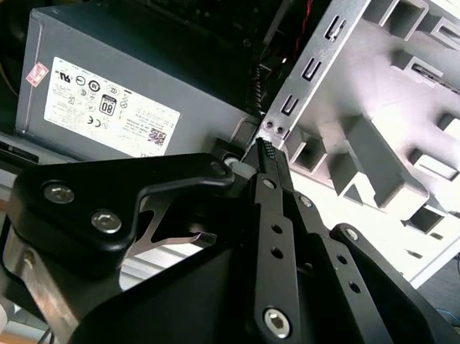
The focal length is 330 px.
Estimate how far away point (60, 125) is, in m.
0.210
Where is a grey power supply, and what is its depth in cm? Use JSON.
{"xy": [121, 83], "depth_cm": 19.4}
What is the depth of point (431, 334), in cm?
8.3
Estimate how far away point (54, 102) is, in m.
0.202
